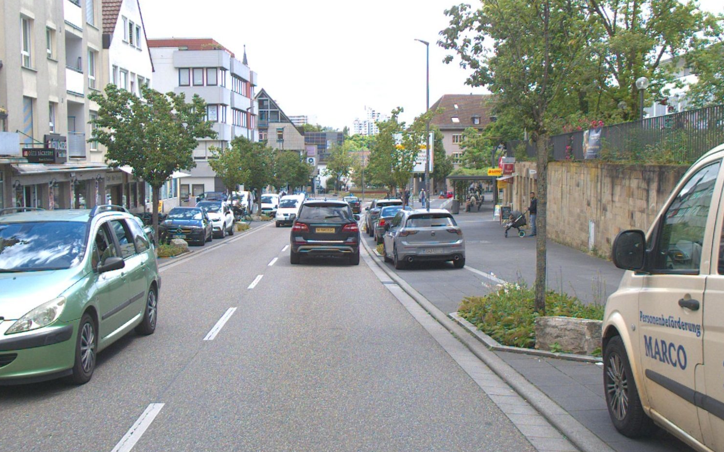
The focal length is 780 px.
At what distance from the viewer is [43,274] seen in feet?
23.3

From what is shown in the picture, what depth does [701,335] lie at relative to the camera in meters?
4.14

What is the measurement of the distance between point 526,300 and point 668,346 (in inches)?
247

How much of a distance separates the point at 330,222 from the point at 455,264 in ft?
11.2

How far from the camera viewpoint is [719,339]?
12.9 ft

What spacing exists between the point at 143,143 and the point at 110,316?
18643mm

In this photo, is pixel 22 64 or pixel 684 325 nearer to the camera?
pixel 684 325

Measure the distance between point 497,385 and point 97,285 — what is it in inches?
148

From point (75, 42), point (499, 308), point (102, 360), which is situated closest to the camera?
point (102, 360)

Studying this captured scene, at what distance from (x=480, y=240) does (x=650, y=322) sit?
2590cm

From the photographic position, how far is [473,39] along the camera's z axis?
10.5 m

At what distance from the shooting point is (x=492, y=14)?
10988mm

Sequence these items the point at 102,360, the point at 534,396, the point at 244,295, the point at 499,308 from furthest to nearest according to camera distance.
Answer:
the point at 244,295
the point at 499,308
the point at 102,360
the point at 534,396

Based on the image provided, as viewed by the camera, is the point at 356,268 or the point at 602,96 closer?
the point at 356,268

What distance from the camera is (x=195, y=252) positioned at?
2695 cm

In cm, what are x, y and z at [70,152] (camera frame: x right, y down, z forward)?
(-1207, -290, 3192)

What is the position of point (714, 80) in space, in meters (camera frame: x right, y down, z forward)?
(19.20, -7.59, 43.47)

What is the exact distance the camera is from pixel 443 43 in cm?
1047

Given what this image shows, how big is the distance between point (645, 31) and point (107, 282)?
31.0 meters

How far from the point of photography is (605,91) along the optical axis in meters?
33.2

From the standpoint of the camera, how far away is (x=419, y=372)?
745 cm

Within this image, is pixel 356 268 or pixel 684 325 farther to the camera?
pixel 356 268

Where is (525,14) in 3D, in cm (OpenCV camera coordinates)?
(230, -285, 1112)
